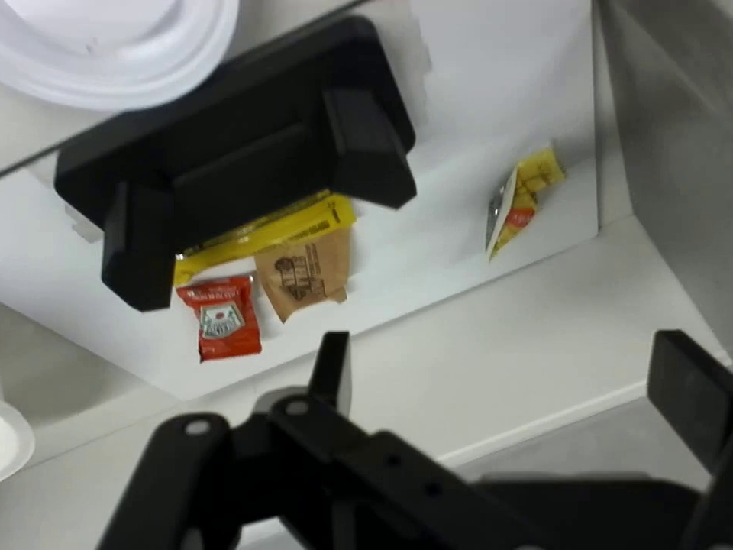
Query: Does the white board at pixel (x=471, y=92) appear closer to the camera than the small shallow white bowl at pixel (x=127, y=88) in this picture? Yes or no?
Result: No.
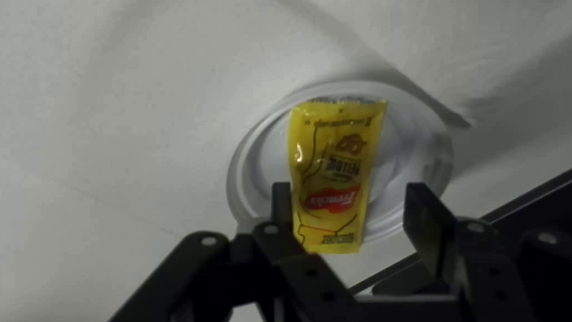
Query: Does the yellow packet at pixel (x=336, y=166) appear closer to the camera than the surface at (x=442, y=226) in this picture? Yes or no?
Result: No.
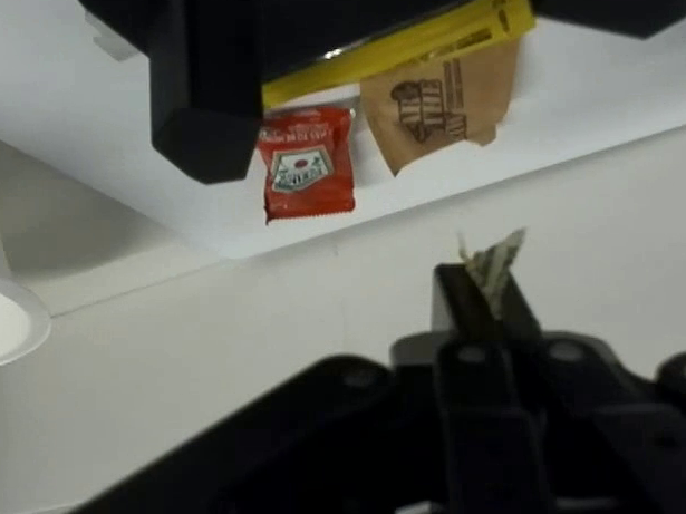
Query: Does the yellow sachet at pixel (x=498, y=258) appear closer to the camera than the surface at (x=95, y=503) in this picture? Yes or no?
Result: No.
